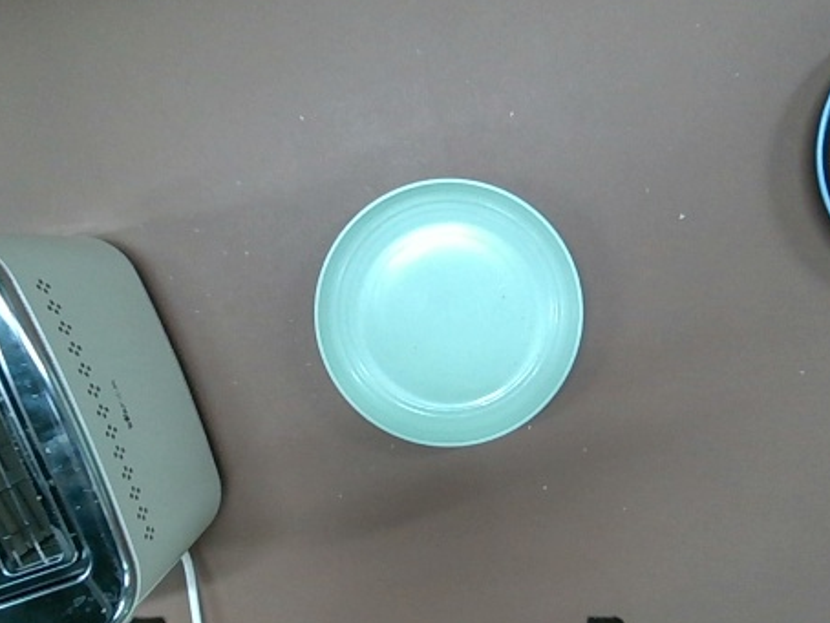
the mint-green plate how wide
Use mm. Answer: About 198 millimeters
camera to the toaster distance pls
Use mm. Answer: About 376 millimeters
